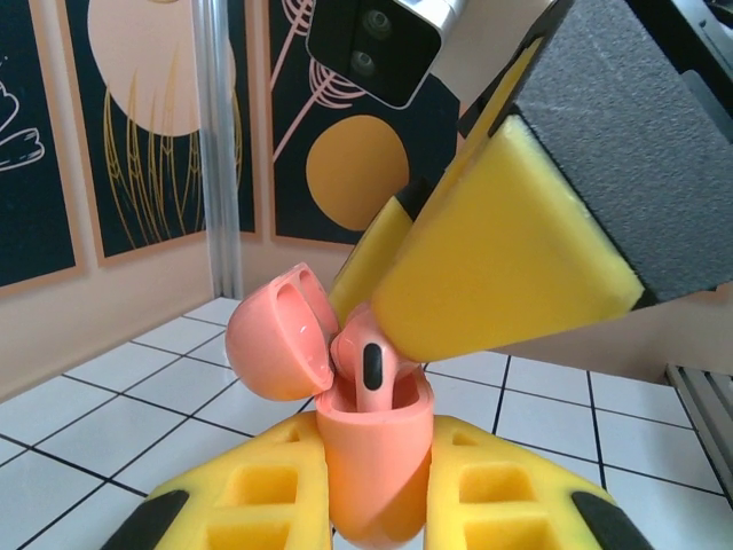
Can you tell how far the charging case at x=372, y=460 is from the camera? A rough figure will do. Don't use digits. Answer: Seven centimetres.
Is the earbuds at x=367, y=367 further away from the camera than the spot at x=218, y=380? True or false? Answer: False.
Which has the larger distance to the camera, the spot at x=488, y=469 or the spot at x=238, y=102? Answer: The spot at x=238, y=102.
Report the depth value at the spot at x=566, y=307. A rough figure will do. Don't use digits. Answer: Seven centimetres.
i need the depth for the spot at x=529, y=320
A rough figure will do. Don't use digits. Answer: Seven centimetres.
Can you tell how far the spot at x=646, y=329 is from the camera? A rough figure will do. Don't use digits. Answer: Sixty-two centimetres.
